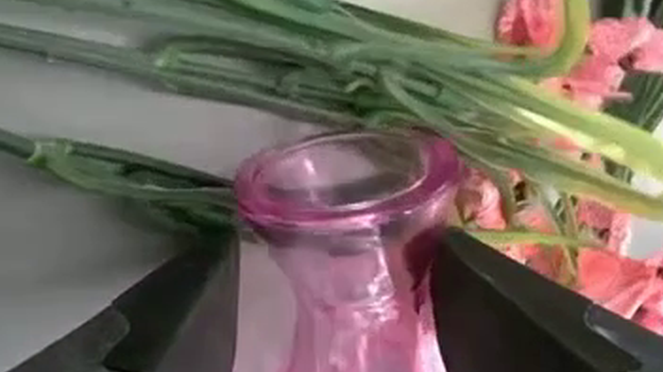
<question>I need to point straight at the purple vase. How much left/right, how much up/down?</question>
<answer>Right 0.2 centimeters and up 1.3 centimeters.</answer>
